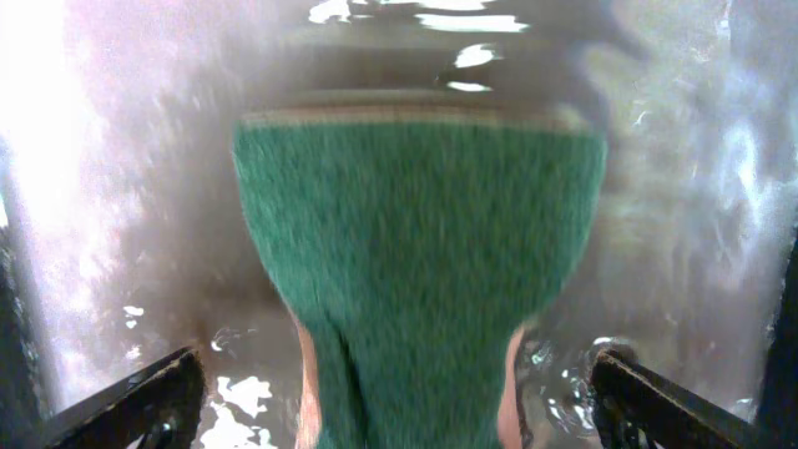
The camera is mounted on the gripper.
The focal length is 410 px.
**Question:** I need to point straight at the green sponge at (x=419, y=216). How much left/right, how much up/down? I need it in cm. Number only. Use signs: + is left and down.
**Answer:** -0.4, -4.6

